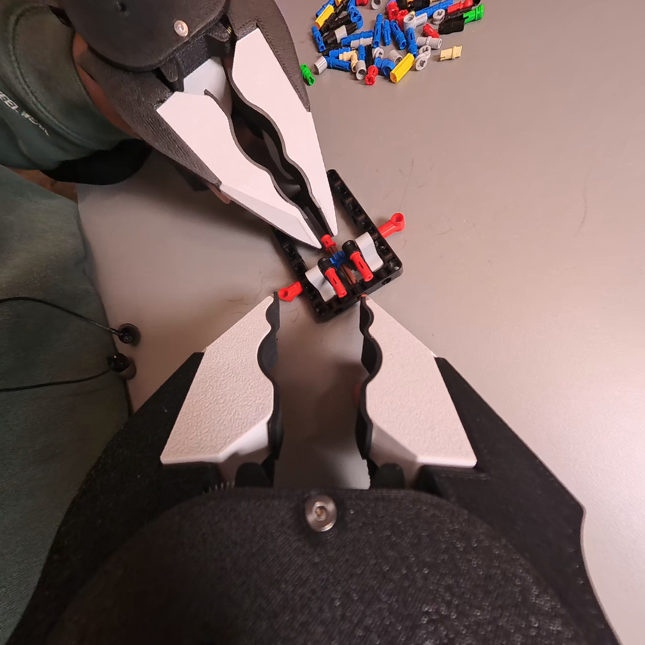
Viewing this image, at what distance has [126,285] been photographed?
0.231 m

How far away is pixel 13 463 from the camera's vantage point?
0.145m

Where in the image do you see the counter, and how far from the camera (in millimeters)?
[488,209], 151 millimeters

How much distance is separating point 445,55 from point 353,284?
0.534 ft

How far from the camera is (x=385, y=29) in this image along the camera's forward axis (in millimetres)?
192

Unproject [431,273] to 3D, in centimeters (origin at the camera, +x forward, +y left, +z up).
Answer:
(15.4, -6.2, 2.8)

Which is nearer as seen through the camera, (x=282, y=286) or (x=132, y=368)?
(x=282, y=286)

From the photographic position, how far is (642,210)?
128mm

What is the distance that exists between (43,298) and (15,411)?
0.265ft

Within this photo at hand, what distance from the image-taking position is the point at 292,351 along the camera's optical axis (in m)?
0.171

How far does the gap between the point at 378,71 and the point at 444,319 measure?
0.183 metres

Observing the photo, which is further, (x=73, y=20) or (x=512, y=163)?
(x=512, y=163)

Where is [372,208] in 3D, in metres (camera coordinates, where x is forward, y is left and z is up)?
(0.173, -0.032, 0.073)

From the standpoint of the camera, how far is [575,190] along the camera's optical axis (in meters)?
0.139

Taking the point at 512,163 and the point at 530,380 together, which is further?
the point at 512,163

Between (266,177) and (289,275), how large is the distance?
6.0 centimetres

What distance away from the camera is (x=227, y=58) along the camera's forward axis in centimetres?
14.1

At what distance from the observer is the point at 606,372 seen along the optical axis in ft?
0.396
